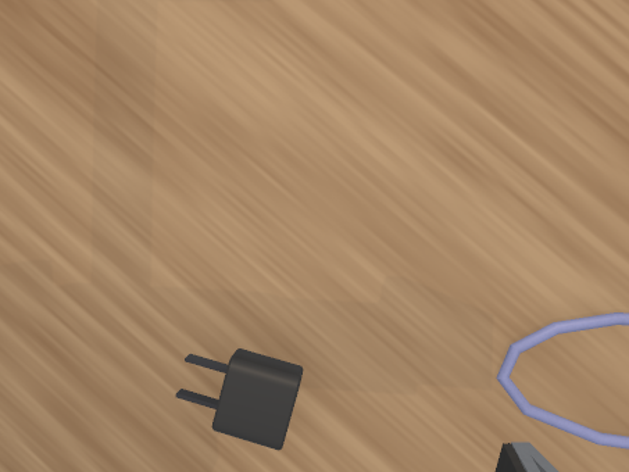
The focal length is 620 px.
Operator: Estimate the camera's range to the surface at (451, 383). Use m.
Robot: about 0.211m
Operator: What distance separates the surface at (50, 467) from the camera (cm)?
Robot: about 21.5cm
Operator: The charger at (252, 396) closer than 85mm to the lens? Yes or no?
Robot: no
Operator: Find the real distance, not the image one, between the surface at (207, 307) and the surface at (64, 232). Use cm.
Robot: about 5.8cm
